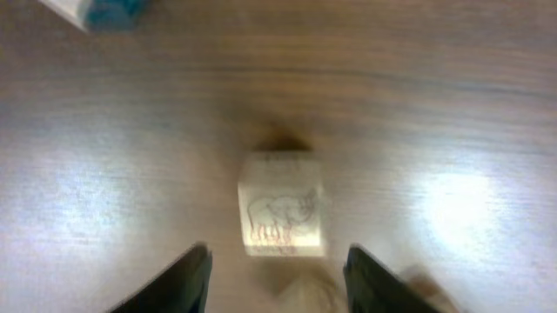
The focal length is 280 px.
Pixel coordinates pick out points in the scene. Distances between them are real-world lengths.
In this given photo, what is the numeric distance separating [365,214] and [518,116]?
7.6 centimetres

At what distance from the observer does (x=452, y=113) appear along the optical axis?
11.8 cm

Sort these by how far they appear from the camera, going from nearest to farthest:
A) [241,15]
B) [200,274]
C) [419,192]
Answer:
[200,274]
[241,15]
[419,192]

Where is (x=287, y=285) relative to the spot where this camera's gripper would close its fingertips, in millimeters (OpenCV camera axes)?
(7, 40, 66)

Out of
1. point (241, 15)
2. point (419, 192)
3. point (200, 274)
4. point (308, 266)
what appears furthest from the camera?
point (308, 266)

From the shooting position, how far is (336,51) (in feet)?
0.362

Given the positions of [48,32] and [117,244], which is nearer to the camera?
[48,32]

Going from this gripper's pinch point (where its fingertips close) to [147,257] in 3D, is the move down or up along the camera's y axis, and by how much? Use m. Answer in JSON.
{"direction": "down", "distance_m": 0.023}

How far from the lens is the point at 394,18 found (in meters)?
0.105

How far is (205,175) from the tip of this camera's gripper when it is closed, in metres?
0.058

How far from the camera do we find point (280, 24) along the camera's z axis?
108 mm

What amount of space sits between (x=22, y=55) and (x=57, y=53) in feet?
0.050

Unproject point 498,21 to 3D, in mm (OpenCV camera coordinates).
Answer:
(82, -50, 103)

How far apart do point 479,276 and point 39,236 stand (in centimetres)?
24.3

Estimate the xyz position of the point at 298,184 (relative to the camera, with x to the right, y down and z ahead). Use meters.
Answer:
(0.009, 0.011, 0.110)

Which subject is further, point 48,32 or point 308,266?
point 308,266

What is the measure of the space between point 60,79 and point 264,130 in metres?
0.090

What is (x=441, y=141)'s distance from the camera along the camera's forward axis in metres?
0.122

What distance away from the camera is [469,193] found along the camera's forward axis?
0.432 feet

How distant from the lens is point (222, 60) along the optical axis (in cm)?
11.4

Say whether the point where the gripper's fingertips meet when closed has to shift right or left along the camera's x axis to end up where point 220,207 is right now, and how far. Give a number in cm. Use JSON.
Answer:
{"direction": "left", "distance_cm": 2.8}

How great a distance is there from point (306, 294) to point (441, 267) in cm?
7.5

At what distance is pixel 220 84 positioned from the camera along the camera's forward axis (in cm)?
11.8

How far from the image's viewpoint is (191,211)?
0.144 m

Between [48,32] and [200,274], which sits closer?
[200,274]

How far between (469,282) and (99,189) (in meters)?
0.202

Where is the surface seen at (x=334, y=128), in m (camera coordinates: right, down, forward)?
(0.025, -0.012, 0.123)
